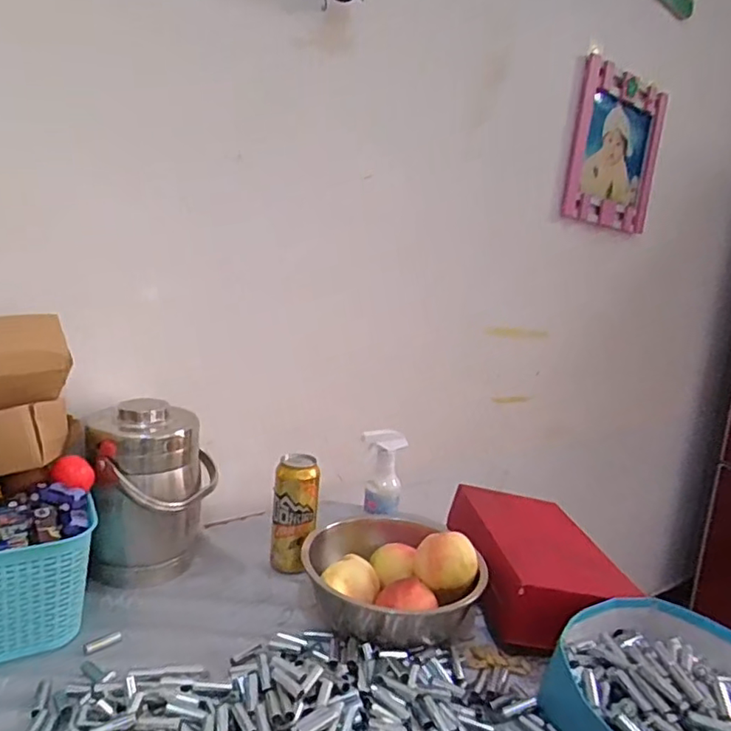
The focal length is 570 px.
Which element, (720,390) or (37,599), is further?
(720,390)

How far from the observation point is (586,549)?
0.846 meters

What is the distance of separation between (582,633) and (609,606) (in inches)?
2.09

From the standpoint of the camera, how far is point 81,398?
0.879m

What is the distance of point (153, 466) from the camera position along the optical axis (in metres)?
0.781

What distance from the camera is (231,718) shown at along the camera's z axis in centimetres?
53.1

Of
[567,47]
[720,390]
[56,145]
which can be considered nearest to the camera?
[56,145]

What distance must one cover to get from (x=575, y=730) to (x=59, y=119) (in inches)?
38.48

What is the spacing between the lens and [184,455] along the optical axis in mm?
809

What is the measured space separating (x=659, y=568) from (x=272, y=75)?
2.185 m

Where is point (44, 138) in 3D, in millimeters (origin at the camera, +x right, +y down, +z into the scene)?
(-443, -314, 792)

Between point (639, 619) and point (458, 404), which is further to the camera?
point (458, 404)

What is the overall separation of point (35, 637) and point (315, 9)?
92.1 cm

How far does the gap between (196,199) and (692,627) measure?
919mm

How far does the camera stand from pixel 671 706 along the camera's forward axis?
1.717 feet

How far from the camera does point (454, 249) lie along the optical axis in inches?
59.11

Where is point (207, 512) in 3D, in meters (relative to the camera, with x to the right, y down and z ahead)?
(-0.274, 0.256, 0.994)

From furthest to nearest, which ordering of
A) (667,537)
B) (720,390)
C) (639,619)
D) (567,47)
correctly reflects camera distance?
1. (667,537)
2. (720,390)
3. (567,47)
4. (639,619)

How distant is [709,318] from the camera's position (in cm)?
188.2

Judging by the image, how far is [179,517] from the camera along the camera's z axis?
2.682ft

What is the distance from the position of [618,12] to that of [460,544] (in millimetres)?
1253

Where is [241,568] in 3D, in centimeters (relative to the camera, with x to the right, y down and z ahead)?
(-18.4, 30.2, 85.5)

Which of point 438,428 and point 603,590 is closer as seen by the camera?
point 603,590
